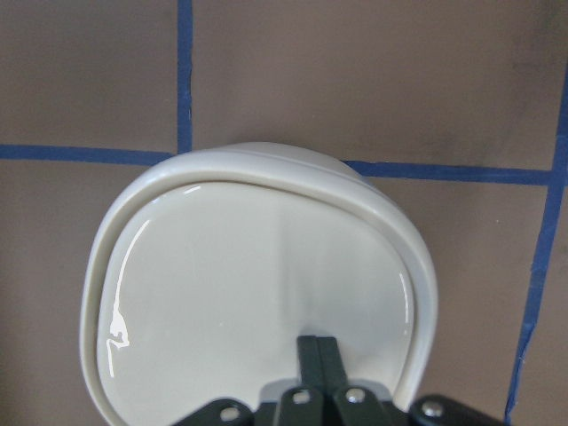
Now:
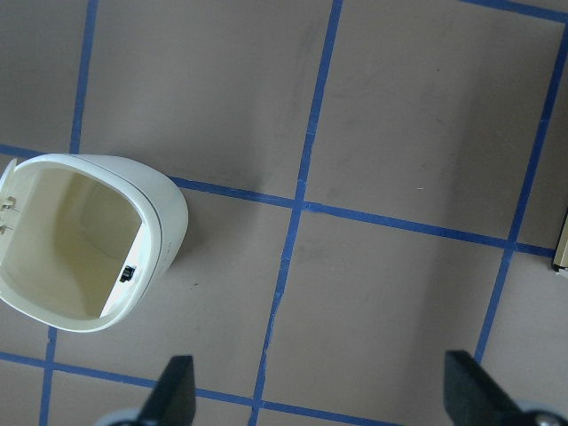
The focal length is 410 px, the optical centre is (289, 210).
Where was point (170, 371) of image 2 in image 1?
on the gripper
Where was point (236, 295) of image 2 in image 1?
[459, 334]
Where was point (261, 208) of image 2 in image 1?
[493, 191]
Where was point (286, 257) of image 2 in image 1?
[539, 267]
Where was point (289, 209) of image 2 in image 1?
[543, 188]
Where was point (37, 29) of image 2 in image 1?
out of view
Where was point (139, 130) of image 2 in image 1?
[284, 93]
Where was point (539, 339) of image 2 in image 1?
out of view
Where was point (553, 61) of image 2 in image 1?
out of view
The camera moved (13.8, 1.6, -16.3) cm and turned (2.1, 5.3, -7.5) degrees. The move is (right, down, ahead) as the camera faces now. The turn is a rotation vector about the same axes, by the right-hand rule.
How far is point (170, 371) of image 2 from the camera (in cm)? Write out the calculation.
Same point in image 1: it moves with the camera, so can't triangulate
Depth ≈ 13.1 cm
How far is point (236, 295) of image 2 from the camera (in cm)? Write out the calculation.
Same point in image 1: (459, 334)
Lens distortion: small
Without the rotation = (459, 334) rotated by (-2.1, -5.3, 7.5) degrees = (400, 365)
Disparity in x = 400 − 236 = 164 px
Pixels from centre = 400 − 289 = 111 px
Depth = (focal length × move right − pixels from centre × move ahead) / disparity = (410 × 13.8 − 111 × (-16.3)) / 164 = (5658 − (-1809.3)) / 164 = 7467.3 / 164 = 45.5 cm
